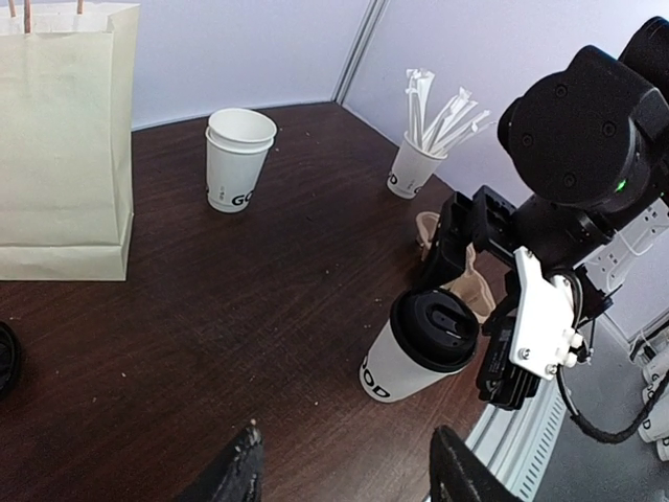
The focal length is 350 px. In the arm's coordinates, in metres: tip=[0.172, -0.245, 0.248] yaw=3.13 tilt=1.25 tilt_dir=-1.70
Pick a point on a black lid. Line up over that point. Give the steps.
Black lid: pixel (435, 328)
Spot straight below the gripper: below the image
Error right in the image ≈ 0.117 m
Error up in the image ≈ 0.138 m
Image right, in the arm's axes = (cos(yaw), sin(yaw)) = (cos(3.13), sin(3.13)) = (-1.000, 0.012)
Image up, in the arm's axes = (-sin(yaw), cos(yaw)) = (-0.012, -1.000)
Move = error right × image right + error up × image up = 0.117 × (-1.000, 0.012) + 0.138 × (-0.012, -1.000) = (-0.119, -0.137) m
Goal = tip + move = (0.172, -0.245) + (-0.119, -0.137) = (0.053, -0.382) m
Length of the move = √((-0.119)² + (-0.137)²) = 0.181 m
Lined up already (within 0.02 m)? 0.181 ≥ 0.02, so no
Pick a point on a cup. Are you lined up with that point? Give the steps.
Cup: pixel (247, 128)
Spot straight below the gripper: below the image
Error right in the image ≈ -0.102 m
Error up in the image ≈ 0.400 m
Image right, in the arm's axes = (cos(yaw), sin(yaw)) = (cos(3.13), sin(3.13)) = (-1.000, 0.012)
Image up, in the arm's axes = (-sin(yaw), cos(yaw)) = (-0.012, -1.000)
Move = error right × image right + error up × image up = -0.102 × (-1.000, 0.012) + 0.400 × (-0.012, -1.000) = (0.097, -0.401) m
Goal = tip + move = (0.172, -0.245) + (0.097, -0.401) = (0.269, -0.646) m
Length of the move = √(0.097² + (-0.401)²) = 0.413 m
Lined up (within 0.02 m)? 0.413 ≥ 0.02, so no
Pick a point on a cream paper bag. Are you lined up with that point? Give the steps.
Cream paper bag: pixel (66, 60)
Spot straight below the gripper: below the image
Error right in the image ≈ -0.213 m
Error up in the image ≈ 0.183 m
Image right, in the arm's axes = (cos(yaw), sin(yaw)) = (cos(3.13), sin(3.13)) = (-1.000, 0.012)
Image up, in the arm's axes = (-sin(yaw), cos(yaw)) = (-0.012, -1.000)
Move = error right × image right + error up × image up = -0.213 × (-1.000, 0.012) + 0.183 × (-0.012, -1.000) = (0.211, -0.186) m
Goal = tip + move = (0.172, -0.245) + (0.211, -0.186) = (0.383, -0.431) m
Length of the move = √(0.211² + (-0.186)²) = 0.281 m
Lined up (within 0.02 m)? 0.281 ≥ 0.02, so no
